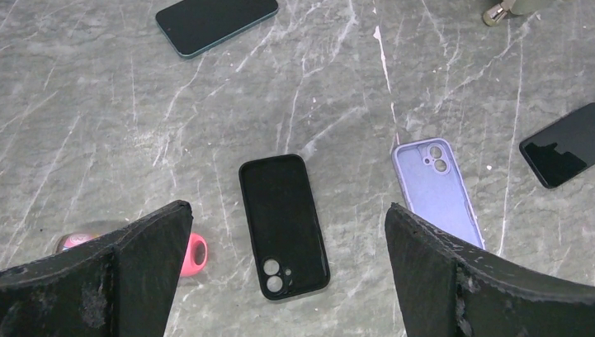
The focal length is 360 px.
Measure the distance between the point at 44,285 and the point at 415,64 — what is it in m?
0.485

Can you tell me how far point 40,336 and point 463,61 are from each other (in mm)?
535

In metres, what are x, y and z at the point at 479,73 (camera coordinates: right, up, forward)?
(0.250, 0.131, 0.485)

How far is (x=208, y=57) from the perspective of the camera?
43.8cm

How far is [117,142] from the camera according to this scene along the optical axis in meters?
0.398

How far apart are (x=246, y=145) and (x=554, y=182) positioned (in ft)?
1.296

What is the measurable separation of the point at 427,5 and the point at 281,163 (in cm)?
32.0

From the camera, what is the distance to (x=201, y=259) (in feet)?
1.179

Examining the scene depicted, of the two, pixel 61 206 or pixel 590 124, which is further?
pixel 590 124

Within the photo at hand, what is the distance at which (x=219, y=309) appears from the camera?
0.368 metres

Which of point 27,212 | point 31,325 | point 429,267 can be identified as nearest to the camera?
point 31,325

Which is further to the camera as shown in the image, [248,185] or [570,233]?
[570,233]

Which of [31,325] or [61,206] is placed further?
[61,206]

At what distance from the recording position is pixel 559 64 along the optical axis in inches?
19.97

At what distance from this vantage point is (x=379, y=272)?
39.9 cm

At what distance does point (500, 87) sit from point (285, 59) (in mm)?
297

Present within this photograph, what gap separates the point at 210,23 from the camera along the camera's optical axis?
443 millimetres

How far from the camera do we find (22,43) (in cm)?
41.2

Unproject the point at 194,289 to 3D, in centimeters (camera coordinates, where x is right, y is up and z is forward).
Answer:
(-10.7, -12.5, 37.0)

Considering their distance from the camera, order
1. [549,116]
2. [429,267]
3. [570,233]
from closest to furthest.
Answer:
[429,267]
[570,233]
[549,116]

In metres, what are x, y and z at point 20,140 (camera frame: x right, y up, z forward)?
(-0.301, 0.031, 0.385)

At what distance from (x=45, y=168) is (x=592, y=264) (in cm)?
65.1

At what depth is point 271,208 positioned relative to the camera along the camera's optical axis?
0.397m
